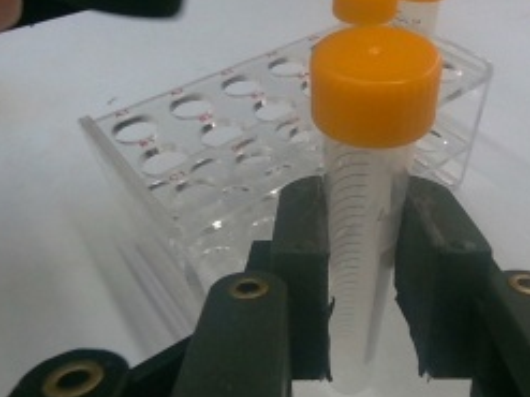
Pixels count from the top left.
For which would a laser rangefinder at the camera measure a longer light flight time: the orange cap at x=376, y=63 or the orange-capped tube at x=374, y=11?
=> the orange-capped tube
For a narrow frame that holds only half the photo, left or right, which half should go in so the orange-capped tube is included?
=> right
